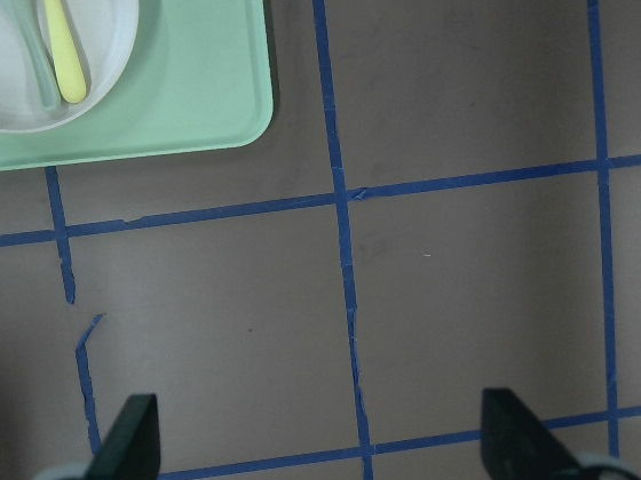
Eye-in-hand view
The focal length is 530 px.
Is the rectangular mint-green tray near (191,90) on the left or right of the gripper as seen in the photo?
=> Left, I think.
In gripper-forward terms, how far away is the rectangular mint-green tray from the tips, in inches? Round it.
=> Roughly 12 inches ahead of the tips.
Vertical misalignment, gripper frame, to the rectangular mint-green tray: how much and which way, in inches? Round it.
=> You need 5 inches up.
